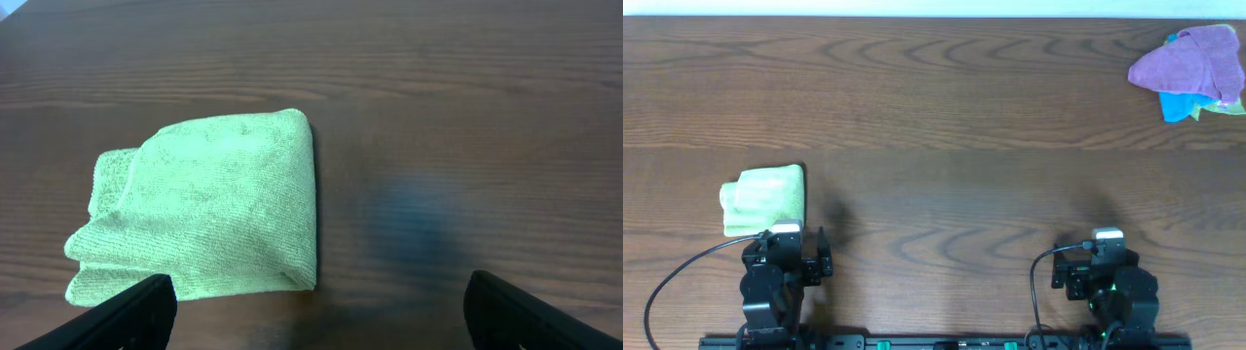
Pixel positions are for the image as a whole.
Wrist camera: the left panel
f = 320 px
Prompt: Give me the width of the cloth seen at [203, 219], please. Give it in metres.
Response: Around 0.155 metres.

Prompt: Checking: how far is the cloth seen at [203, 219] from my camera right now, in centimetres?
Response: Around 18.9 centimetres.

